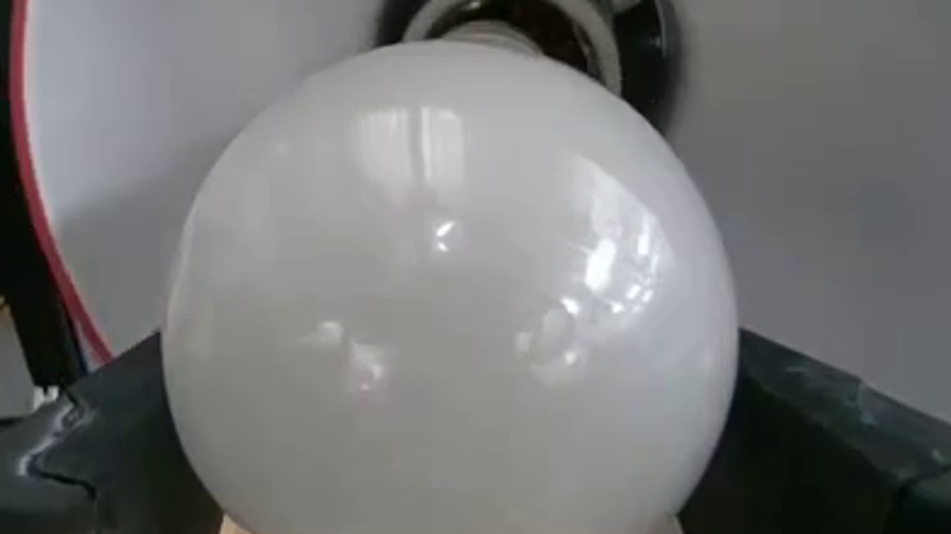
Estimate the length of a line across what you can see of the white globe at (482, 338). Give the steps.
Physical size ≈ 5.4 cm
Opposite edges: (175, 277), (732, 388)
Size in pixels = √((732 - 175)² + (388 - 277)²) = 568 px
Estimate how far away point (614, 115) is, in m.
0.078
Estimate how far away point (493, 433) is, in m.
0.067
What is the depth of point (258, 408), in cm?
6.9
